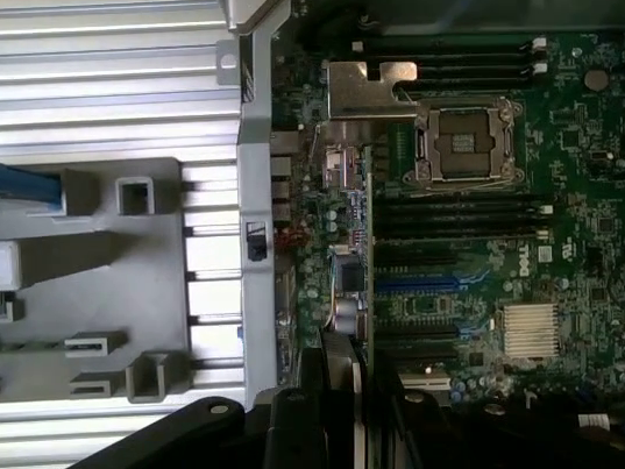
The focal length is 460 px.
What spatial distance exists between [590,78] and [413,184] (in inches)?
6.71

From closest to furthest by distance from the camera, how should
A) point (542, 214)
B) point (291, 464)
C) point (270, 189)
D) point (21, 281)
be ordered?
point (291, 464)
point (270, 189)
point (21, 281)
point (542, 214)

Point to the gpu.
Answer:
(367, 229)

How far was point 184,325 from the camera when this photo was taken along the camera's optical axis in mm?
403

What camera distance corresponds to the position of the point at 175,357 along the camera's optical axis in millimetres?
398

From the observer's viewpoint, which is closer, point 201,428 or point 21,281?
point 201,428

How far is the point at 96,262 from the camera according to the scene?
373mm

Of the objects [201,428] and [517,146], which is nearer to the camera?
[201,428]

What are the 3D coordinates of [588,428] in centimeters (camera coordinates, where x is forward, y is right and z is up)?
(33.4, 20.0, -14.1)

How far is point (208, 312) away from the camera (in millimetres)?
406

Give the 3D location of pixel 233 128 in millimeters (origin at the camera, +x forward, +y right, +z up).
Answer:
(397, -69, 92)

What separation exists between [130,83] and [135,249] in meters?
0.14

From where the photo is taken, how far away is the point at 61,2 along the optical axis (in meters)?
0.39

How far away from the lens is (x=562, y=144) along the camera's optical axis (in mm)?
380

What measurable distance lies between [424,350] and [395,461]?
0.29m

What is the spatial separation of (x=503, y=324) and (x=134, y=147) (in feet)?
1.15

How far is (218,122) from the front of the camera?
397 millimetres

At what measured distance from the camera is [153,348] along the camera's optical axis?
1.321 feet
